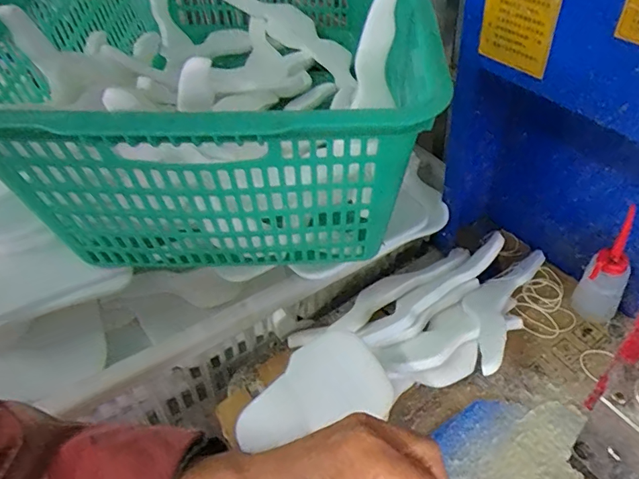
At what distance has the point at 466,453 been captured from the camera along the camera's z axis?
489 millimetres

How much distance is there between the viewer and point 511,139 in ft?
1.967

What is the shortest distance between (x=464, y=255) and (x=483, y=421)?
8.73 inches

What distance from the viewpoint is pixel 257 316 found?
55.8 centimetres

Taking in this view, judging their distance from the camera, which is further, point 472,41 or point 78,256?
point 78,256

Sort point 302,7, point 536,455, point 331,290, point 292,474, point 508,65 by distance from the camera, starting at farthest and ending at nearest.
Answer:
1. point 302,7
2. point 331,290
3. point 536,455
4. point 508,65
5. point 292,474

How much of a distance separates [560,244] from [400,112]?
0.419 m

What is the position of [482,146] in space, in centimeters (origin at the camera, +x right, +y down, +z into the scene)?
(22.1, -12.6, 59.9)

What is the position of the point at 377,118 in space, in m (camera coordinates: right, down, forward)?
(0.043, -0.089, 0.328)

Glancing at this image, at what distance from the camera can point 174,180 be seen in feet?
1.272

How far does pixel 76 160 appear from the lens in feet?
1.252

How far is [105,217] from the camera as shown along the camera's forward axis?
1.468 ft

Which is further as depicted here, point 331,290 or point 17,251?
point 331,290

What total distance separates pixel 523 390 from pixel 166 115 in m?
0.483

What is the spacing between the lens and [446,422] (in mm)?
515

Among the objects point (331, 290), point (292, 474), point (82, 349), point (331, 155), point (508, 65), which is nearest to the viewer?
point (292, 474)

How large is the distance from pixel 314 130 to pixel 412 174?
0.375 meters

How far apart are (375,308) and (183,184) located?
1.034ft

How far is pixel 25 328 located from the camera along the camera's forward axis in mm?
485

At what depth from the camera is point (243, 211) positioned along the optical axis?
427 mm

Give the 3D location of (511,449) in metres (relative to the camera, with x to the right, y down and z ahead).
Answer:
(0.203, 0.220, 0.487)

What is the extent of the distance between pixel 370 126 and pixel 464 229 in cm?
42.3
